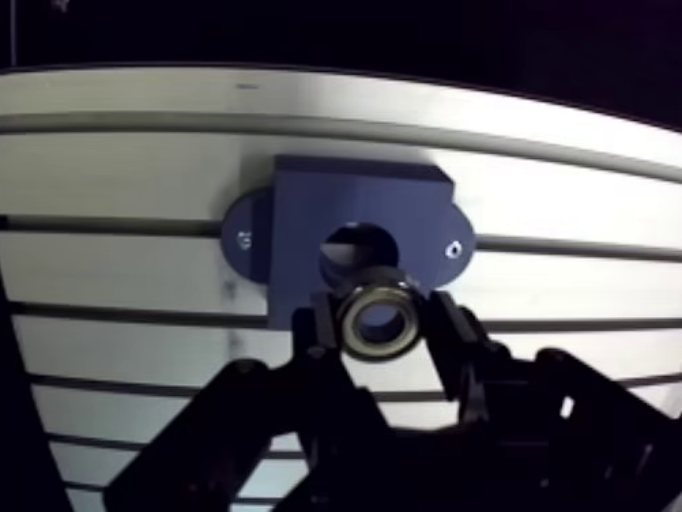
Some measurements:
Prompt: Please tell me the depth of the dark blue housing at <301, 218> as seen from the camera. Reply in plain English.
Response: The camera is 8 in from the dark blue housing at <301, 218>.

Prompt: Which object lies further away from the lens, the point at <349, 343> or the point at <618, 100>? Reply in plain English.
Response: the point at <618, 100>

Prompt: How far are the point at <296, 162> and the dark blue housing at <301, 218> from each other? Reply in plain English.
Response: Estimated: 1 in.

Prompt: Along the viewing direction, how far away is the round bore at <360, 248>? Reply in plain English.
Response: Estimated at 9 in.

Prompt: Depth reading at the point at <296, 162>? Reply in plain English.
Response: The depth is 8 in.

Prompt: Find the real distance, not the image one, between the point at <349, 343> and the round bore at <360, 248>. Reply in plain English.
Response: About 3 in.

